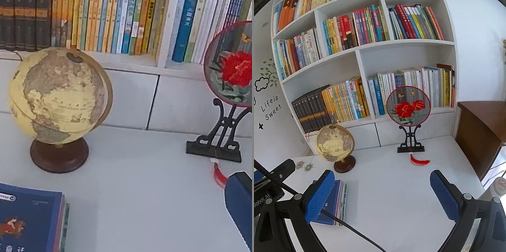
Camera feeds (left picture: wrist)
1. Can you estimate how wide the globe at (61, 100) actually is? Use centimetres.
18.1 centimetres.
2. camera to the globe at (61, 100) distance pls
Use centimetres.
45.8 centimetres.
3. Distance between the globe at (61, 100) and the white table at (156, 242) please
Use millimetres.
322 millimetres.
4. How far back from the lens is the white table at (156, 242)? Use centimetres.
46.3 centimetres.
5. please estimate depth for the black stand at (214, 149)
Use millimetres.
662 millimetres.
